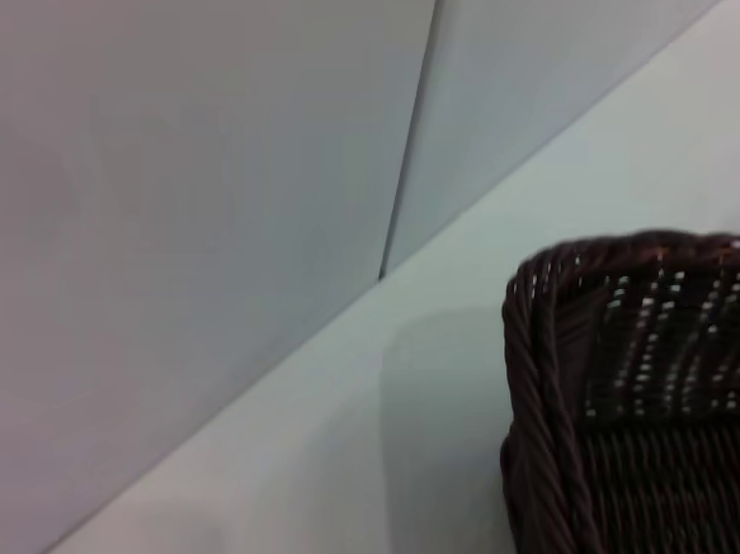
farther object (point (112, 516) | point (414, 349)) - point (414, 349)
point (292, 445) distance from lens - 38.7 centimetres
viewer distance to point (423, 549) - 36.4 centimetres
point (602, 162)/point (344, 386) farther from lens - point (602, 162)
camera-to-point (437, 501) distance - 37.8 centimetres
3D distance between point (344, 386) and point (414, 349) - 4.6 centimetres
